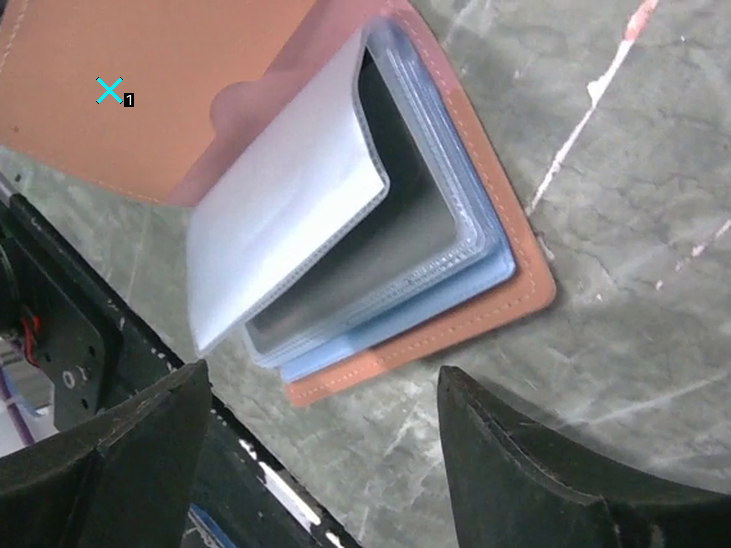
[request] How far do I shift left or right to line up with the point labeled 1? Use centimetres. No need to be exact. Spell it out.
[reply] Left by six centimetres
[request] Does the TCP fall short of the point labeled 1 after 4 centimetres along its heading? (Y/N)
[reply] Y
